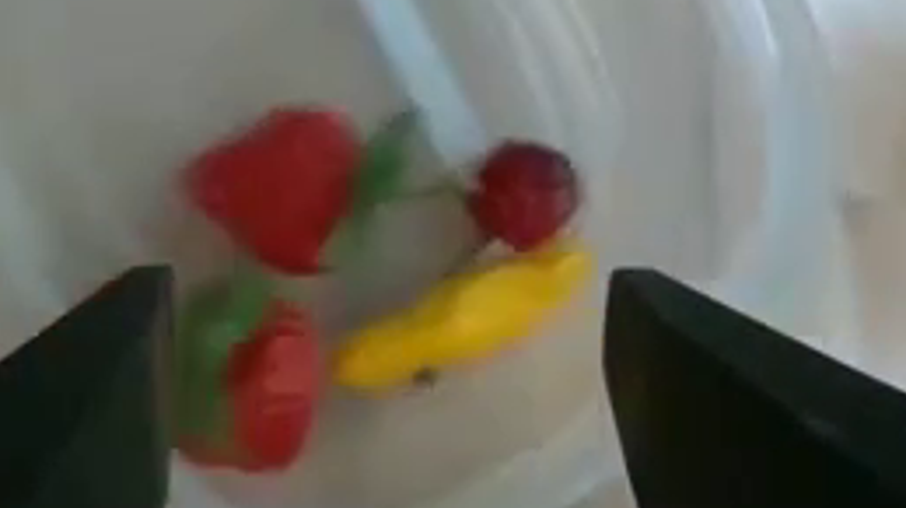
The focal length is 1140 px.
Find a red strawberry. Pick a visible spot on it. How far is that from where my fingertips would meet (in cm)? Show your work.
Where the fingertips would meet: at (422, 317), depth ~ 10.9 cm
Red strawberry: at (522, 197), depth ~ 23.0 cm
Ahead = object depth - fingertip depth = 23.0 - 10.9 = 12.1 cm
Right of the fingertips ~ 3.2 cm
Down from the fingertips ~ -0.3 cm
Straight-line distance = sqrt(ahead**2 + right**2 + down**2) = sqrt(12.1**2 + 3.2**2 + (-0.3)**2) = 12.5 cm
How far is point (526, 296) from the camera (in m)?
0.229
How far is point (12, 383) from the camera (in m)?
0.080
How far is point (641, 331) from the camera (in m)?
0.098
